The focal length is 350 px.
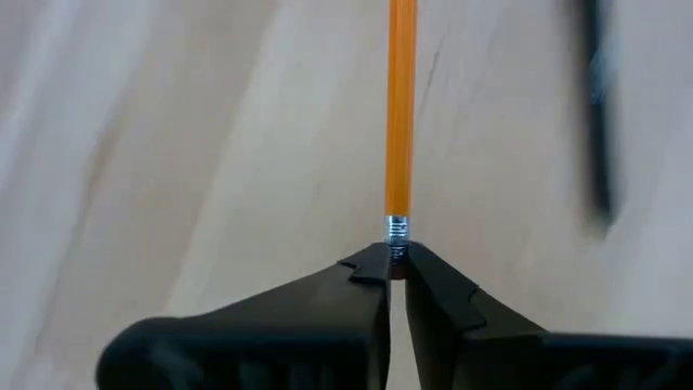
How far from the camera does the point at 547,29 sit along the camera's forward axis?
0.159 metres

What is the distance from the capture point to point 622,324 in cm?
15.4

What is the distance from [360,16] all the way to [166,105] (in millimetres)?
91

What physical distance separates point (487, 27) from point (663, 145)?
0.320ft

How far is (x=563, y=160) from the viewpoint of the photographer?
156 millimetres

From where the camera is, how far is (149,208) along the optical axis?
0.143 meters

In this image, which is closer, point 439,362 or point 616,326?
point 439,362

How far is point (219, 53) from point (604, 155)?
176mm

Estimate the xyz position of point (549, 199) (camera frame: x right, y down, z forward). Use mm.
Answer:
(89, 1, 155)

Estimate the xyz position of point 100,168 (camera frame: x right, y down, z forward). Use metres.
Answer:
(-0.102, -0.012, 0.142)

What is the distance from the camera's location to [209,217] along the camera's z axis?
0.475 ft

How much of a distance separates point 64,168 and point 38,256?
0.119 ft

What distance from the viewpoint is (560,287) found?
0.501 feet

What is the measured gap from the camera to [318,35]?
15.2 cm

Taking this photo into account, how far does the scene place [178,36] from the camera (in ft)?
0.484

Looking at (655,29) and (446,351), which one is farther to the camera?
(655,29)

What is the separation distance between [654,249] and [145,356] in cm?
20.0

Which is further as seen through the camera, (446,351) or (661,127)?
(661,127)

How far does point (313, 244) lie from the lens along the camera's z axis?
147 mm

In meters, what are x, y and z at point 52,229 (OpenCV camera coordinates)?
(-0.119, 0.012, 0.139)

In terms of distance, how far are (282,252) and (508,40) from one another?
0.138 metres
